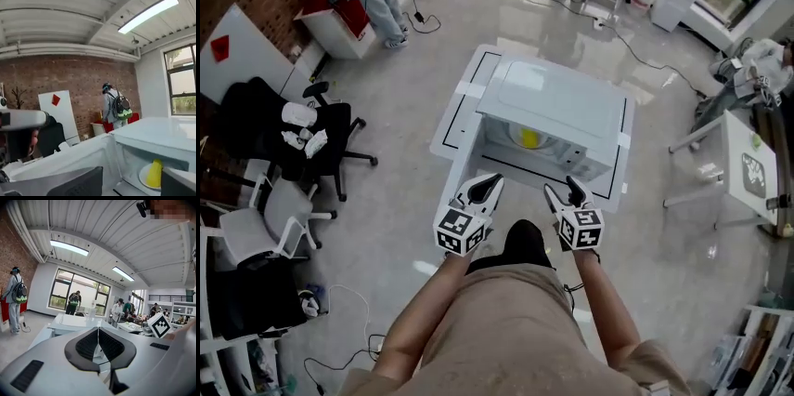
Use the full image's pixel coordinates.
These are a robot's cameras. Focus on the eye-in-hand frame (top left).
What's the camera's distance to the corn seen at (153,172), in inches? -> 10.7
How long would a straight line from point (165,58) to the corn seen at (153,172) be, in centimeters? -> 368.8
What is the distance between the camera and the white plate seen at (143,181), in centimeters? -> 26.1
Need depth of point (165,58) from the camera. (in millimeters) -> 2898
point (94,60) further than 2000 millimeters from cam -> yes
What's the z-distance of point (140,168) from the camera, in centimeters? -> 35.6
